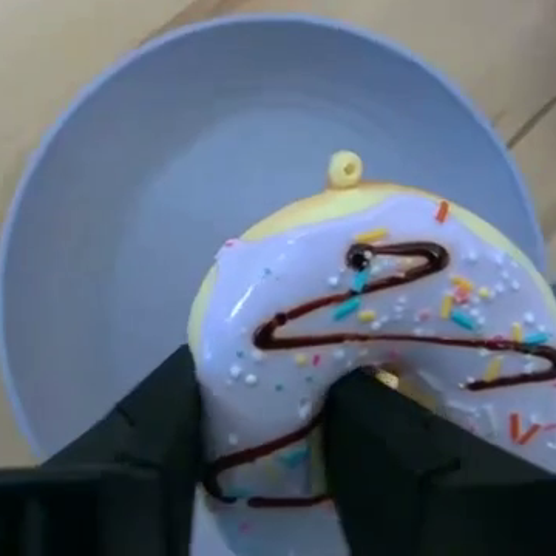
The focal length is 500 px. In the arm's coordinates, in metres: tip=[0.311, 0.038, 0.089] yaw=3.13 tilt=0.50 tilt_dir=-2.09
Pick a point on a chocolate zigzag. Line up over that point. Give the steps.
Chocolate zigzag: pixel (399, 337)
Where the gripper would land: (179, 350)
Gap right in the picture ≈ 0.014 m
Gap up in the picture ≈ 0.007 m
Picture right, in the arm's axes = (cos(yaw), sin(yaw)) = (cos(3.13), sin(3.13)) = (-1.000, 0.012)
Picture up, in the arm's axes = (-sin(yaw), cos(yaw)) = (-0.012, -1.000)
Move = gap right · picture right + gap up · picture up = 0.014 · (-1.000, 0.012) + 0.007 · (-0.012, -1.000) = (-0.014, -0.007) m
Target = tip + move = (0.311, 0.038) + (-0.014, -0.007) = (0.297, 0.031) m
Length of the move = √((-0.014)² + (-0.007)²) = 0.016 m
Already lined up (within 0.02 m)? 0.016 < 0.02, so yes
